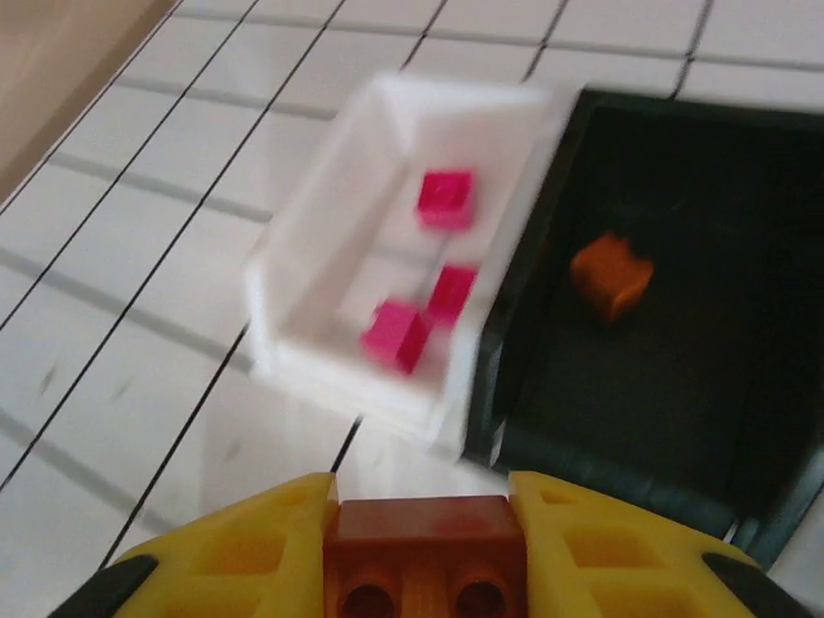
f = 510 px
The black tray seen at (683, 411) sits 24 cm from the camera.
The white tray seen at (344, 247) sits 30 cm from the camera.
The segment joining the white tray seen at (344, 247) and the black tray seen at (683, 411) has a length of 20 cm.
